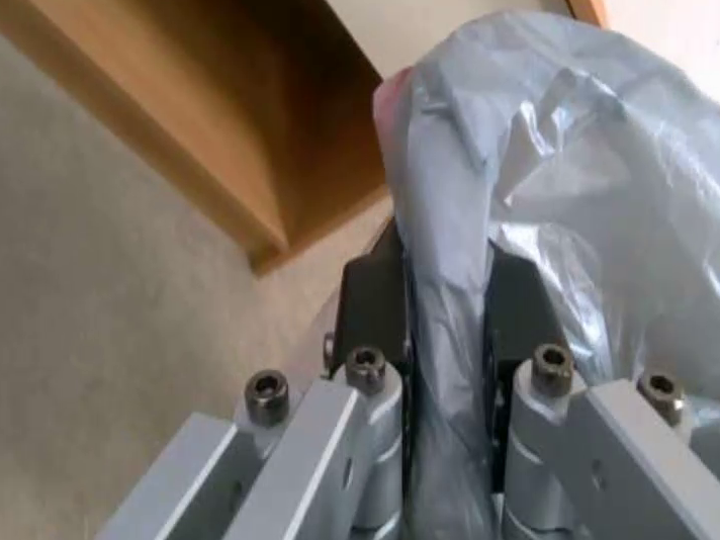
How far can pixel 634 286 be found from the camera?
13.6 cm

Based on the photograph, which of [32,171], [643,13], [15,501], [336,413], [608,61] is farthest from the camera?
[643,13]

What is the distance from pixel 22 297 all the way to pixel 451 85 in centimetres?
44.0

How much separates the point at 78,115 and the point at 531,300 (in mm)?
513

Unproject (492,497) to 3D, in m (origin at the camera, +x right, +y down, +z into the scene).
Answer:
(0.028, 0.036, 0.105)

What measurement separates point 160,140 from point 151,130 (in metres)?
0.011

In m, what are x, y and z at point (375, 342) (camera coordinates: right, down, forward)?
(0.003, 0.011, 0.103)

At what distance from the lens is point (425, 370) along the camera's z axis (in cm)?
10.8

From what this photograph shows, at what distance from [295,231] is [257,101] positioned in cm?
12.9

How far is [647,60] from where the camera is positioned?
0.424 ft

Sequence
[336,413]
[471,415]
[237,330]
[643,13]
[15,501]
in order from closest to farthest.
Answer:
[336,413]
[471,415]
[15,501]
[237,330]
[643,13]

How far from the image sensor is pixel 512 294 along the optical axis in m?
0.108

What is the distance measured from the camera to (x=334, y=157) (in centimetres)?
59.0

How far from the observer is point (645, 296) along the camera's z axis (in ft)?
0.445

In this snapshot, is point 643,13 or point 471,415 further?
point 643,13

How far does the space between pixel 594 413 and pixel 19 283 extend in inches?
18.75

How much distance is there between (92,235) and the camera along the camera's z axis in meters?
0.482

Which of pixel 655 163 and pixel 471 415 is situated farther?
pixel 655 163

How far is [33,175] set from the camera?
45.3cm

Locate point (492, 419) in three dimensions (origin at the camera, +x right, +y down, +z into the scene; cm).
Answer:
(2.7, 2.3, 10.0)

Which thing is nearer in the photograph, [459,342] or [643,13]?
[459,342]

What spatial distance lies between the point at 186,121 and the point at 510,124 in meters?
0.460

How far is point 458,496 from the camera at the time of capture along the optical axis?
0.344ft
